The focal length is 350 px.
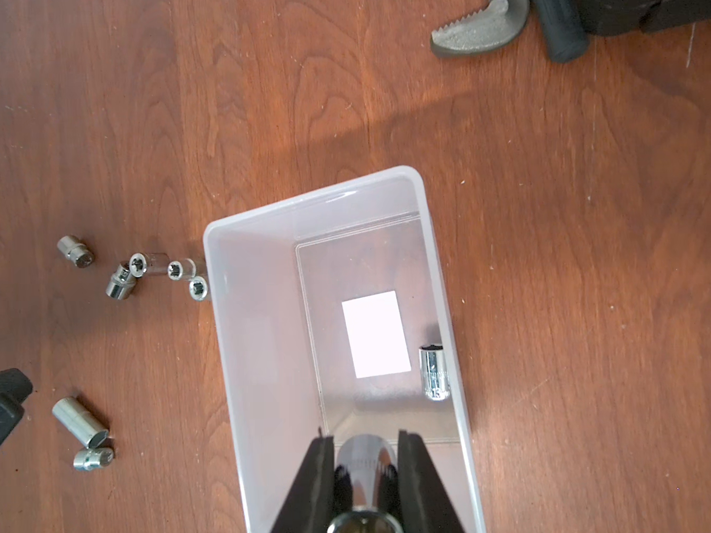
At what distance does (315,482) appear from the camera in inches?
2.73

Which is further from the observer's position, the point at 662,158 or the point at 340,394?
the point at 340,394

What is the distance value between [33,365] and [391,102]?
38.1cm

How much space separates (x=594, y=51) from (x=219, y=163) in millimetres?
239

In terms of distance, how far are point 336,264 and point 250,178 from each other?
0.283ft

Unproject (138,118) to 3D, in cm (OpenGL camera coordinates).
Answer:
(-17.2, 10.9, -28.4)

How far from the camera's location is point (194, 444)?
0.272 metres

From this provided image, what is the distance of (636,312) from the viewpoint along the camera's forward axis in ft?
0.572

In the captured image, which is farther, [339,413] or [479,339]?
[339,413]

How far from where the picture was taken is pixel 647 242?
172 mm

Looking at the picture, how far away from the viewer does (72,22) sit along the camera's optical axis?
1.018ft

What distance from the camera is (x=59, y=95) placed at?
31.7 centimetres

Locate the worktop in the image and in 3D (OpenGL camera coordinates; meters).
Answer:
(591, 302), at (0.123, -0.018, -0.181)

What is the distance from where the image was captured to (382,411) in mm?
218

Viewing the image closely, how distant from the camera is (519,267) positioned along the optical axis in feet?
0.630

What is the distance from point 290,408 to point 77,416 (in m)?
0.208

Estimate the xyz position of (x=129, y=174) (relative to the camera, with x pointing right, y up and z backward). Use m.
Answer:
(-0.180, 0.068, -0.288)

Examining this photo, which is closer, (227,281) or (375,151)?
(227,281)
